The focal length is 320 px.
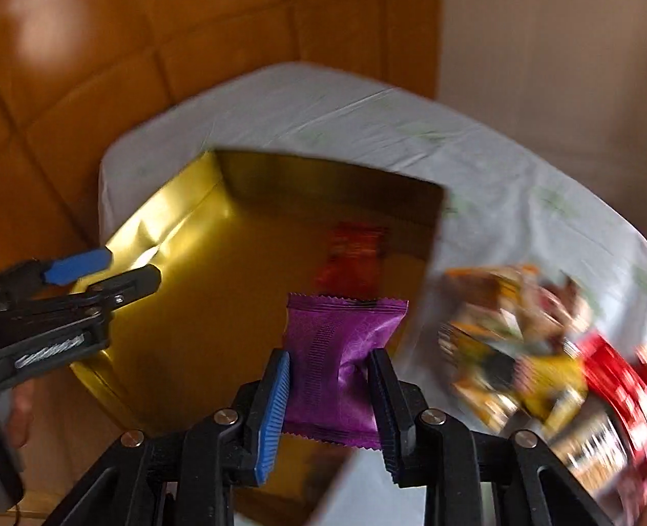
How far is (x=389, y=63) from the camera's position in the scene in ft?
3.49

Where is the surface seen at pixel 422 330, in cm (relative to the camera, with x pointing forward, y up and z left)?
(22.5, -5.0, -7.4)

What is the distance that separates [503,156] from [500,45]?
3.496 feet

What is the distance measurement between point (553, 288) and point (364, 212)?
19.2 centimetres

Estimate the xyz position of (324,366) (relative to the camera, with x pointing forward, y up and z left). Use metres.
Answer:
(0.110, -0.037, 0.000)

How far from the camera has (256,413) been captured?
76mm

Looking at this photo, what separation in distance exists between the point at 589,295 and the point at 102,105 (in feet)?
3.15

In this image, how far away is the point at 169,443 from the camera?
67 mm

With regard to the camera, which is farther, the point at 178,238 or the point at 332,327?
the point at 178,238

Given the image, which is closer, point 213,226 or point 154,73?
point 213,226

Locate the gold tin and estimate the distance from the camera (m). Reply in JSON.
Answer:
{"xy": [182, 243], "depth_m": 0.329}

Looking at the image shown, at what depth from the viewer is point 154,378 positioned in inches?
8.77

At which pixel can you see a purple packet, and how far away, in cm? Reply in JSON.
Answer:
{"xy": [343, 366], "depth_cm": 10.9}

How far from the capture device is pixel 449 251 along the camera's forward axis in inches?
10.73

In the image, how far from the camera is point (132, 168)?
50.4 cm

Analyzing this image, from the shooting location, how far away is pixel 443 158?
373 millimetres

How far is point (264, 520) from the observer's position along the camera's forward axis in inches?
5.83

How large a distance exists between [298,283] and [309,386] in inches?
6.52

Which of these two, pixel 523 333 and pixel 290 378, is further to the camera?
pixel 523 333
